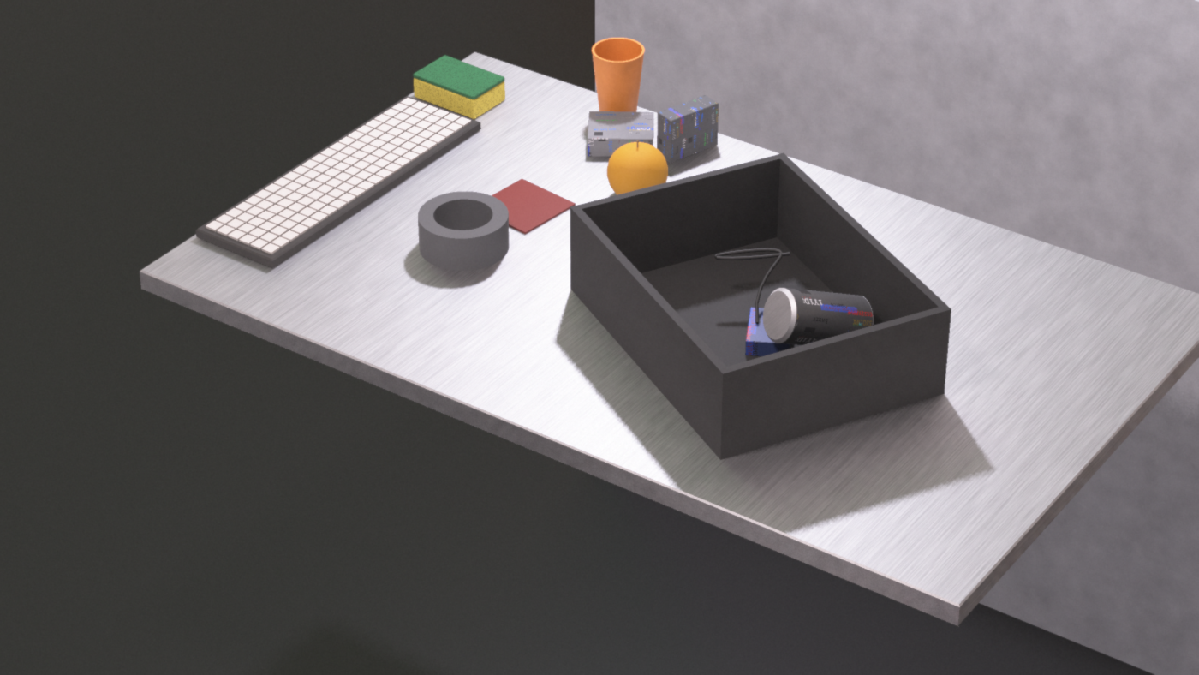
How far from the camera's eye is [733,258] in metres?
3.38

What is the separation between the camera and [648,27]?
13.735ft

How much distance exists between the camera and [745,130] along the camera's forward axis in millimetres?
4171

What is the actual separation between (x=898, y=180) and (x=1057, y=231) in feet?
0.85

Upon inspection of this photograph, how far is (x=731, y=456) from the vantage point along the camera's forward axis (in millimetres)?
3153

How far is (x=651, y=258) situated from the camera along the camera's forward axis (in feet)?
11.37

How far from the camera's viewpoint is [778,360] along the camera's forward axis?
310.9 centimetres

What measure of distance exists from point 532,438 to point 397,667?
1.12m

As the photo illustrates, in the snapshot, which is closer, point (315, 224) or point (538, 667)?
point (315, 224)

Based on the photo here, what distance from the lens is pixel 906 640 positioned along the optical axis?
168.39 inches

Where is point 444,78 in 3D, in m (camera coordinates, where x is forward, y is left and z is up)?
(3.824, 0.215, 0.360)

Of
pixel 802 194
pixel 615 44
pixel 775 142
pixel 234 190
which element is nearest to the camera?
pixel 802 194

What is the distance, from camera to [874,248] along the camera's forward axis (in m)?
3.30

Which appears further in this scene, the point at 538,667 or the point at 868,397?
the point at 538,667

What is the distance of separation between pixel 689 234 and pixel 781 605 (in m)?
1.05

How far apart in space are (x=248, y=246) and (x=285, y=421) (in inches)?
50.65

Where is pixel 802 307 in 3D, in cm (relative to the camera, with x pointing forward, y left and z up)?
(324.0, -24.0, 3.6)
